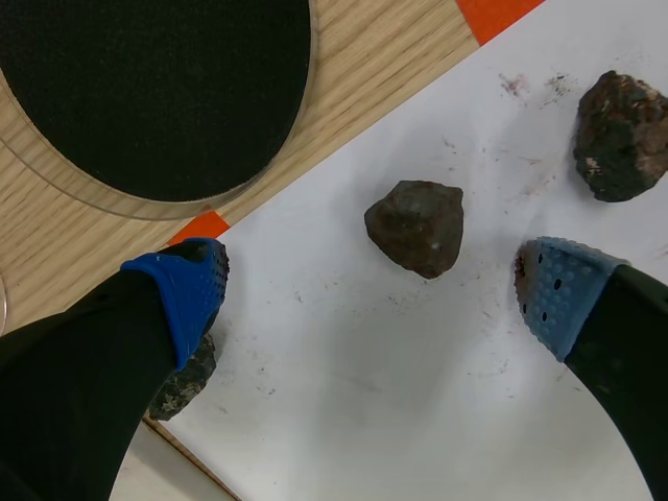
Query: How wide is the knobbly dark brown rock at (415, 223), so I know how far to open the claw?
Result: 0.025 m
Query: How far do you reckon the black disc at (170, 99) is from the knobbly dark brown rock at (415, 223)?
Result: 0.070 m
